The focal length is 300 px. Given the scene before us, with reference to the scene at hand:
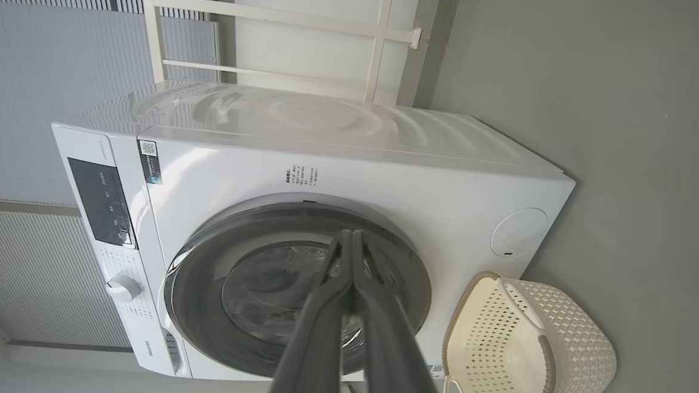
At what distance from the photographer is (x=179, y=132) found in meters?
0.38

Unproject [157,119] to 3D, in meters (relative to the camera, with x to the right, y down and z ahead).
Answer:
(-0.274, -0.110, 0.407)

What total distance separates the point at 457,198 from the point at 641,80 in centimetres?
28.8

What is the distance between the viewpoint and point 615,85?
41.6cm

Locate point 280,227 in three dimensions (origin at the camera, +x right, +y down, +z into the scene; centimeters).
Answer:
(-9.1, 4.0, 38.9)

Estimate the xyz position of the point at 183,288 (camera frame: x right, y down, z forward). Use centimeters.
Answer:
(-25.2, 14.1, 44.3)

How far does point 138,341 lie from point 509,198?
0.71 meters

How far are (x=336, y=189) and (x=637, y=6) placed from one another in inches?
19.18

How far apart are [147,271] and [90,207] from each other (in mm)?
131

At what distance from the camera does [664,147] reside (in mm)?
354

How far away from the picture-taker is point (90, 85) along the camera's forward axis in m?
0.93

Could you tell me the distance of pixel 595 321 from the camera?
0.42m

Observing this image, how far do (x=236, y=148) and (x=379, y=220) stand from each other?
0.706 ft

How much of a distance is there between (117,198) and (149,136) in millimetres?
116

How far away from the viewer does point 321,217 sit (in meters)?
0.39

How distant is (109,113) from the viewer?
40.0 centimetres

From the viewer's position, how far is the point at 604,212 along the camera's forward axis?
427 mm

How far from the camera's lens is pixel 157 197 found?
1.298ft
